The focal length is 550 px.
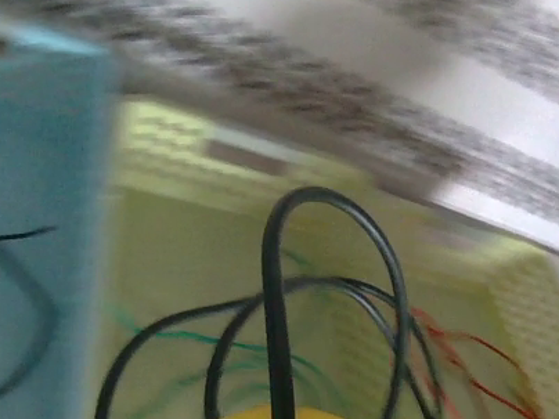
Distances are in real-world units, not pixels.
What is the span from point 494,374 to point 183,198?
1.097 feet

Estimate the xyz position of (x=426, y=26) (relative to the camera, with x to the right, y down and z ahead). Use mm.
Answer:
(133, -164, 496)

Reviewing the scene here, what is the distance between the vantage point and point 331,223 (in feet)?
1.58

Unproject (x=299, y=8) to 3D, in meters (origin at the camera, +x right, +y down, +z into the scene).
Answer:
(0.017, -0.173, 0.480)

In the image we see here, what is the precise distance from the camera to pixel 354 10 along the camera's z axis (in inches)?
19.02

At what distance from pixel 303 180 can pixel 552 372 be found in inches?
11.39

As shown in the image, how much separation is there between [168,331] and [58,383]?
8.1 centimetres

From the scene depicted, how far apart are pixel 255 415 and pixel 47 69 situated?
38.1cm

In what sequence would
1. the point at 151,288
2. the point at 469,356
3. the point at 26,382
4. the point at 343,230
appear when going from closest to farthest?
the point at 26,382, the point at 151,288, the point at 343,230, the point at 469,356

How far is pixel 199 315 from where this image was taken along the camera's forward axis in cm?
39.4

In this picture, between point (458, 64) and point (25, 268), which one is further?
point (458, 64)

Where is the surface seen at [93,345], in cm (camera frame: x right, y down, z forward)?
(-9.0, 6.6, 26.1)

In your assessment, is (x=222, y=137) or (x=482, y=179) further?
(x=482, y=179)

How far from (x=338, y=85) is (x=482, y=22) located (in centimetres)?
14.0

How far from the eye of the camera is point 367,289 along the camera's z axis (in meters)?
0.42

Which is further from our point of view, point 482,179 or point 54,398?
point 482,179

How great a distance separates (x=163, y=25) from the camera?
486 millimetres

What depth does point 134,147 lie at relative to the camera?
1.362ft

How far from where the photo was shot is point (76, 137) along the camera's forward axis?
0.43 m

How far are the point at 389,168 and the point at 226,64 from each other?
22.1 centimetres

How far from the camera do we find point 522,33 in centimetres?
50.4

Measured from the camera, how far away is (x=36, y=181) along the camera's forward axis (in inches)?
15.74

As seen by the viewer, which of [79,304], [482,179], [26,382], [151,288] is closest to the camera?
[79,304]
